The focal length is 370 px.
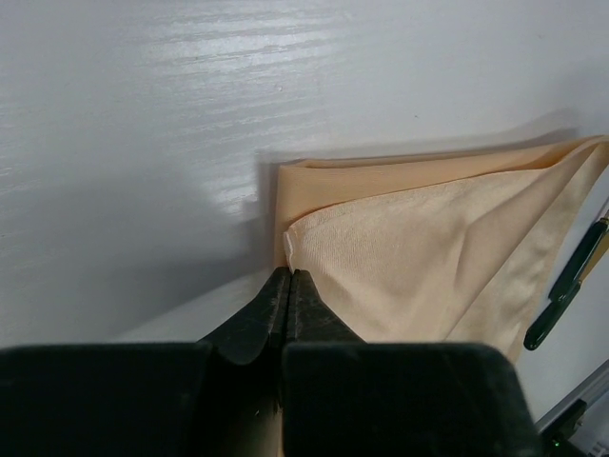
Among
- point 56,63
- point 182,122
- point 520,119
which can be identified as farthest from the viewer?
point 520,119

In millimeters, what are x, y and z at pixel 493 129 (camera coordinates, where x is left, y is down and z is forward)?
(-105, -59, 209)

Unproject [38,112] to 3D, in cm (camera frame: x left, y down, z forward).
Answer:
(7.3, -3.3, 10.0)

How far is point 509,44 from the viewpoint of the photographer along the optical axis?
0.623 ft

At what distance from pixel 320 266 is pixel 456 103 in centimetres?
10.6

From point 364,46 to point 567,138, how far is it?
194 millimetres

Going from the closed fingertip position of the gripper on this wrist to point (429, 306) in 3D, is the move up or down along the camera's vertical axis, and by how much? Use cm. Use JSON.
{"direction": "down", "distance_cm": 2.9}

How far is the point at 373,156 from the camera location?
6.64 inches

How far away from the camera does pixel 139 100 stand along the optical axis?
0.112 metres

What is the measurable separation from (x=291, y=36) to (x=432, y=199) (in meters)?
0.109

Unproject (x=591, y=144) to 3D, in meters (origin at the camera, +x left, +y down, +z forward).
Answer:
(-0.195, -0.061, 0.253)

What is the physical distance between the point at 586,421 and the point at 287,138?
0.787 meters

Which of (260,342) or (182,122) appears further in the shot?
(182,122)

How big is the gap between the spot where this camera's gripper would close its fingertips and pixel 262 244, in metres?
0.018

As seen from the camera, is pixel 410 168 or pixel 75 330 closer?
pixel 75 330

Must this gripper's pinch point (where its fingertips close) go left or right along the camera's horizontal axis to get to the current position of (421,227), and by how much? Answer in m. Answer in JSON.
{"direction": "right", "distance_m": 0.067}

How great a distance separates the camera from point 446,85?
0.177 m

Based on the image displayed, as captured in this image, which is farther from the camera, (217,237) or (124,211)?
(217,237)

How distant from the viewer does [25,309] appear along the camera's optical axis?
0.116 m

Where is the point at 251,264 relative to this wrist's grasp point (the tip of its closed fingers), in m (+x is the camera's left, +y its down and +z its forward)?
(0.017, -0.004, 0.006)

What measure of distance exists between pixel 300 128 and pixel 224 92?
1.28 inches

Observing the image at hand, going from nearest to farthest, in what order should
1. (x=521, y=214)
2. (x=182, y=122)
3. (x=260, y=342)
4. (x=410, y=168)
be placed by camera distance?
1. (x=260, y=342)
2. (x=182, y=122)
3. (x=410, y=168)
4. (x=521, y=214)

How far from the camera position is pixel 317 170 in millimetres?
151

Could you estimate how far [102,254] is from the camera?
0.401 feet

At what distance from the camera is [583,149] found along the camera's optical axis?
251mm

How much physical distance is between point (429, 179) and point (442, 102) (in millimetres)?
37

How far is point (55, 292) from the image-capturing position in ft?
0.391
